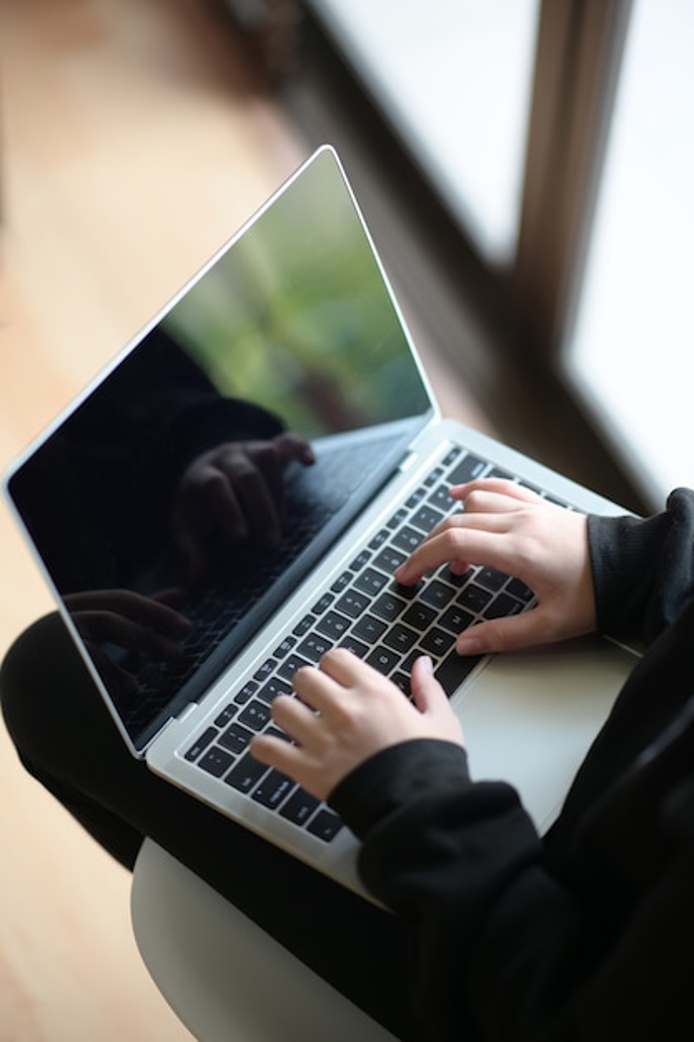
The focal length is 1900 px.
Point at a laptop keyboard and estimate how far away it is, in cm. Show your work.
Position in the image: (365, 635)
Edge pixels: (232, 788), (508, 475)
Span in the image = sqrt((508 - 232)**2 + (788 - 475)**2) = 417 px
Physical span ~ 23.6 cm
Distance from the camera = focal length * physical span / span in the image = 1900 * 23.6 / 417 = 107.5 cm
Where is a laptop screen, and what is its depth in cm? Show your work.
Position in the image: (223, 448)
Edge pixels: (99, 678), (358, 213)
Span in the image = sqrt((358 - 99)**2 + (678 - 213)**2) = 532 px
Physical span ~ 29.1 cm
Distance from the camera = focal length * physical span / span in the image = 1900 * 29.1 / 532 = 103.9 cm
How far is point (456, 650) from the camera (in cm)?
105.4
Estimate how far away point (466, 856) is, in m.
0.921
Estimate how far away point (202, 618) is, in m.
1.050
